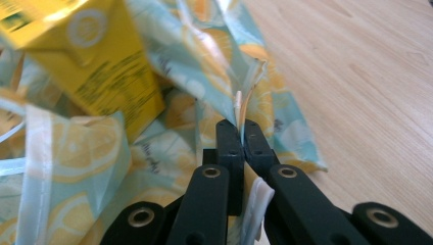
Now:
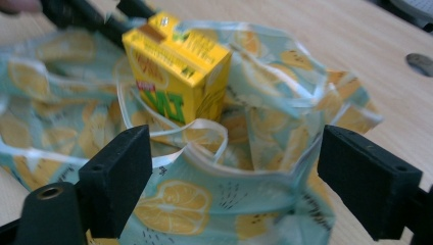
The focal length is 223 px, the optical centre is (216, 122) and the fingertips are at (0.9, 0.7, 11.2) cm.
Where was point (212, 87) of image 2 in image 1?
[102, 50]
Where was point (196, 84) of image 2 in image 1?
[31, 42]
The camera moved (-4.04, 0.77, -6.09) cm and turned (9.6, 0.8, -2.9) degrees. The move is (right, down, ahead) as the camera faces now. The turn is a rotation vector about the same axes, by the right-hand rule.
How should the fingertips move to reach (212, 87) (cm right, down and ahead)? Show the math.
In image 1: (102, 50)
Lens distortion: small
With the camera's turn undone = (102, 50) rotated by (-9.6, -0.8, 2.9) degrees = (106, 84)
Shift in x = 106 - 212 = -106 px
Pixels from centre = 106 - 216 = -110 px
Depth = (focal length * move right - pixels from centre * move ahead) / shift = (223 * (-4.04) - (-110) * (-6.09)) / (-106) = (-900.92 - 669.9) / (-106) = -1570.82 / (-106) = 14.8 cm
Right of the camera = (x - centre x) * depth / focal length = (212 - 216) * 14.8 / 223 = -0.3 cm
Down from the camera = (y - centre y) * depth / focal length = (87 - 122) * 14.8 / 223 = -2.3 cm
From the fingertips = (right, down, depth) - fingertips = (-0.3, -2.3, 14.8) - (0.9, 0.7, 11.2) = (-1.2, -3.0, 3.6) cm
Is that point where the fingertips would close? no
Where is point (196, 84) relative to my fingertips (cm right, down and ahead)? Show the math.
In image 1: (31, 42)
Lens distortion: small
With the camera's turn undone = (31, 42) rotated by (-9.6, -0.8, 2.9) degrees = (38, 73)
Shift in x = 38 - 196 = -158 px
Pixels from centre = 38 - 216 = -178 px
Depth = (focal length * move right - pixels from centre * move ahead) / shift = (223 * (-4.04) - (-178) * (-6.09)) / (-158) = (-900.92 - 1084.02) / (-158) = -1984.94 / (-158) = 12.6 cm
Right of the camera = (x - centre x) * depth / focal length = (196 - 216) * 12.6 / 223 = -1.1 cm
Down from the camera = (y - centre y) * depth / focal length = (84 - 122) * 12.6 / 223 = -2.1 cm
From the fingertips = (right, down, depth) - fingertips = (-1.1, -2.1, 12.6) - (0.9, 0.7, 11.2) = (-2.0, -2.8, 1.4) cm
Is that point where the fingertips would close? no
